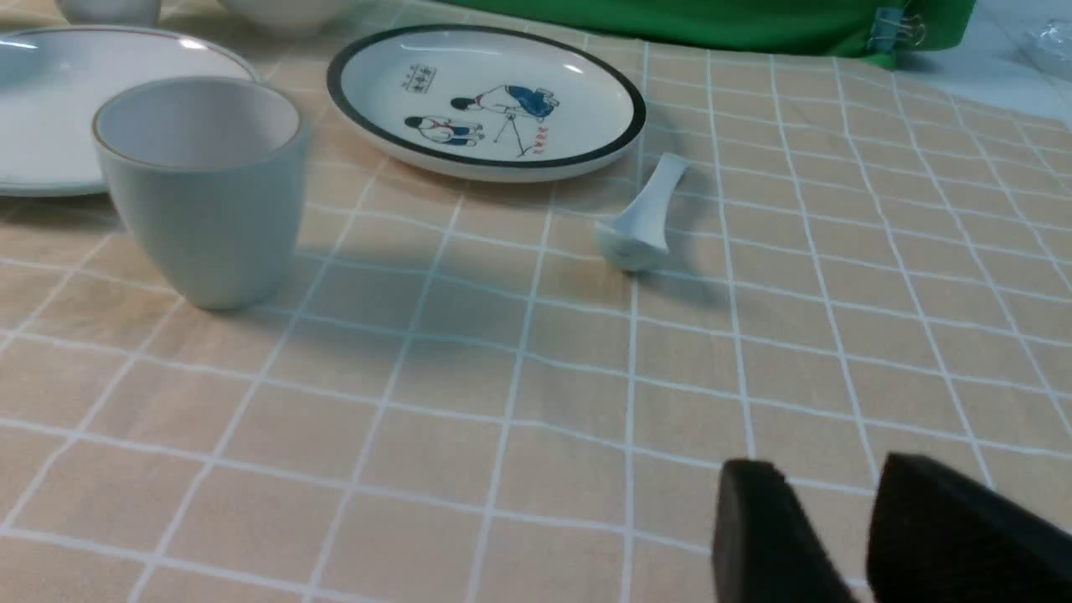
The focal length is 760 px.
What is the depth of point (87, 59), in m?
0.435
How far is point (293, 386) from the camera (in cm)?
29.3
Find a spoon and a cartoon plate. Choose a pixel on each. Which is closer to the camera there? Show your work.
Spoon: at (631, 237), depth ≈ 36.8 cm
Cartoon plate: at (486, 103), depth ≈ 48.1 cm
Comparison: 36.8 < 48.1
Closer: spoon
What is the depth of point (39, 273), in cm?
31.9
